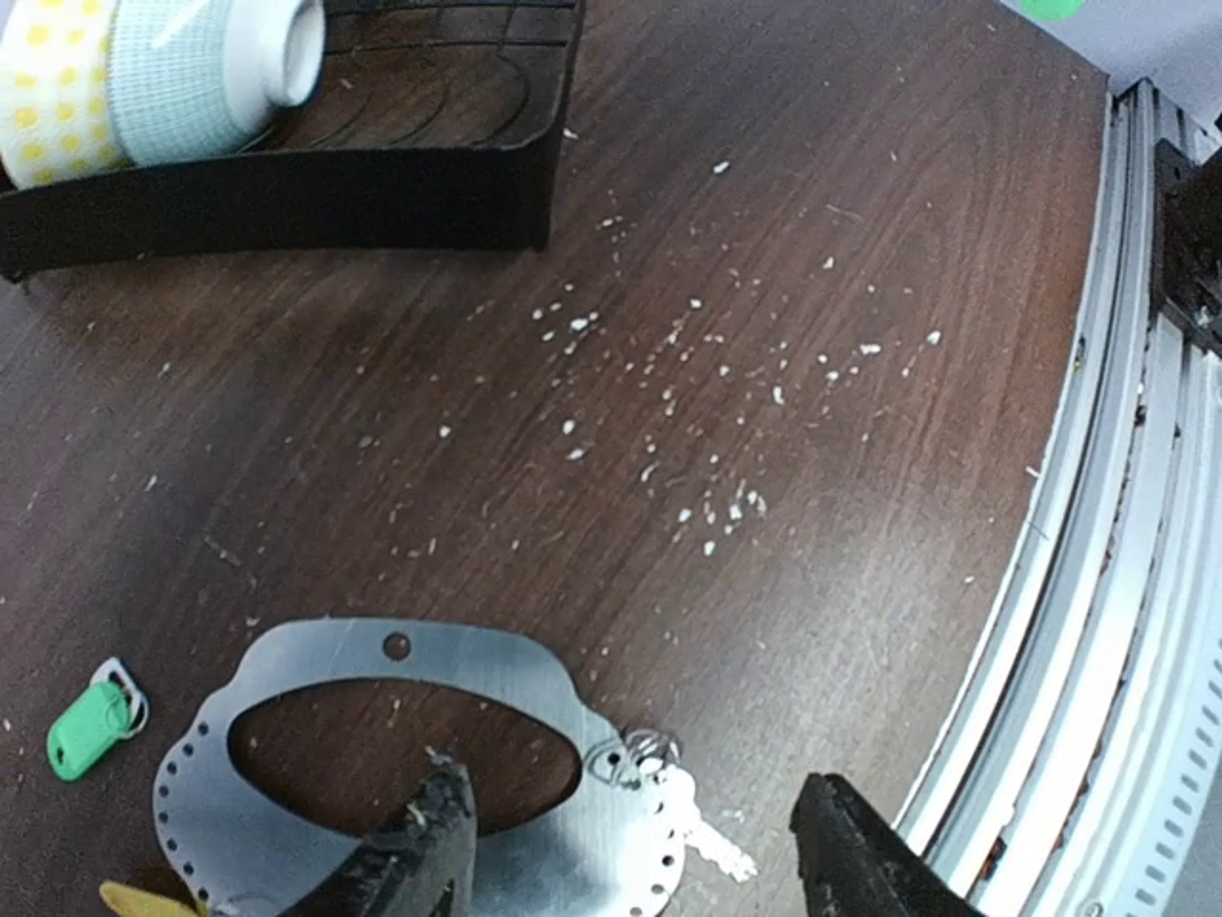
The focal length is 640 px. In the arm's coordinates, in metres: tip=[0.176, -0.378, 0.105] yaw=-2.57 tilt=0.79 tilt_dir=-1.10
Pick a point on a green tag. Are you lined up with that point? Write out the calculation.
Green tag: pixel (96, 721)
Going straight down, the gripper lands at: (607, 758)
Gap right in the picture ≈ -0.181 m
Gap up in the picture ≈ -0.008 m (as if seen from straight overhead; perspective puts the point's pixel above the landing spot)
Picture right, in the arm's axes = (cos(yaw), sin(yaw)) = (cos(-2.57), sin(-2.57)) = (-0.841, -0.541)
Picture up, in the arm's axes = (-sin(yaw), cos(yaw)) = (0.541, -0.841)
Move = gap right × picture right + gap up × picture up = -0.181 × (-0.841, -0.541) + (-0.008) × (0.541, -0.841) = (0.148, 0.105) m
Goal = tip + move = (0.176, -0.378) + (0.148, 0.105) = (0.324, -0.273) m
Distance to move = √(0.148² + 0.105²) = 0.181 m
Lined up (within 0.02 m)? 0.181 ≥ 0.02, so no
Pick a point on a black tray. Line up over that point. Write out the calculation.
Black tray: pixel (354, 186)
Going straight down, the gripper lands at: (607, 758)
Gap right in the picture ≈ -0.083 m
Gap up in the picture ≈ 0.161 m
Picture right, in the arm's axes = (cos(yaw), sin(yaw)) = (cos(-2.57), sin(-2.57)) = (-0.841, -0.541)
Picture up, in the arm's axes = (-sin(yaw), cos(yaw)) = (0.541, -0.841)
Move = gap right × picture right + gap up × picture up = -0.083 × (-0.841, -0.541) + 0.161 × (0.541, -0.841) = (0.157, -0.090) m
Goal = tip + move = (0.176, -0.378) + (0.157, -0.090) = (0.333, -0.468) m
Distance to move = √(0.157² + (-0.090)²) = 0.181 m
Lined up before moving (within 0.02 m)? 0.181 ≥ 0.02, so no
